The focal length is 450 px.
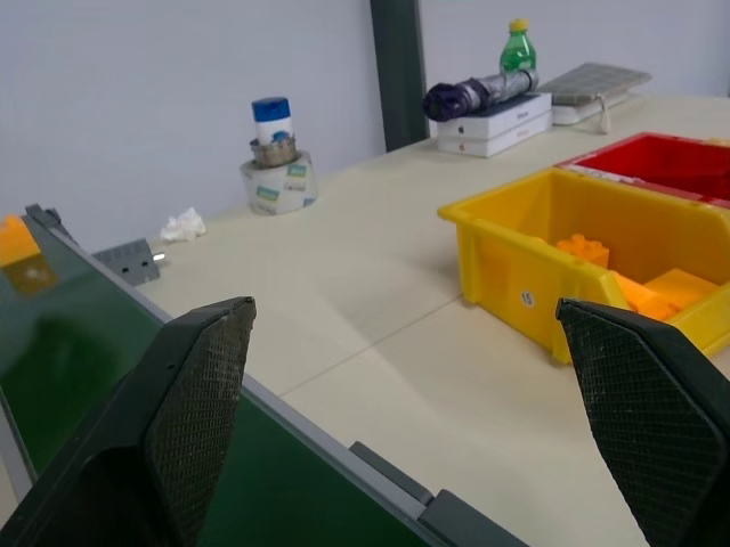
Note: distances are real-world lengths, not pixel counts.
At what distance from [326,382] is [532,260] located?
15.3 centimetres

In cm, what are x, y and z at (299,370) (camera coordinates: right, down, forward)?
(-4.6, 6.6, 31.4)

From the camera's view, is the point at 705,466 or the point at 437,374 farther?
the point at 437,374

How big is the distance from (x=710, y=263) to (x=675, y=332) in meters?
0.264

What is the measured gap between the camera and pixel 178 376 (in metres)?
0.065

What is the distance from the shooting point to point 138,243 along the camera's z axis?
1.555 feet

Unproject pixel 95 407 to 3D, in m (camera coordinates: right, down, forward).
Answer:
(-0.038, 0.018, 0.062)

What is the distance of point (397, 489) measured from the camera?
14.0cm

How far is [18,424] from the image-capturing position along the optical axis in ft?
0.609

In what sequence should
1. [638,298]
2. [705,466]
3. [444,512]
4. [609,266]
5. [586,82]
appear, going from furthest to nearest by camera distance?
1. [586,82]
2. [609,266]
3. [638,298]
4. [444,512]
5. [705,466]

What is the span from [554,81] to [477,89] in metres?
0.201

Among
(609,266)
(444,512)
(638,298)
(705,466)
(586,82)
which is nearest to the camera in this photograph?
(705,466)

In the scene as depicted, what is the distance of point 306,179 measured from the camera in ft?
1.888

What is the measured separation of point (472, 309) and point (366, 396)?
4.45 inches

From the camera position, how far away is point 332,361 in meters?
0.318

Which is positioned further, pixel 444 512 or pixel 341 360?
pixel 341 360

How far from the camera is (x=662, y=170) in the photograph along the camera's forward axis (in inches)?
15.76

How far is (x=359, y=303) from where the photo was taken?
375 millimetres

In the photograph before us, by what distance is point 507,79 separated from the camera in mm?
687

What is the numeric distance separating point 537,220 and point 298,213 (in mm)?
300

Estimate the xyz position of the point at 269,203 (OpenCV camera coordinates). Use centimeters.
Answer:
(-12.0, -9.2, 56.5)

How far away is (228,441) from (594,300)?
8.33 inches
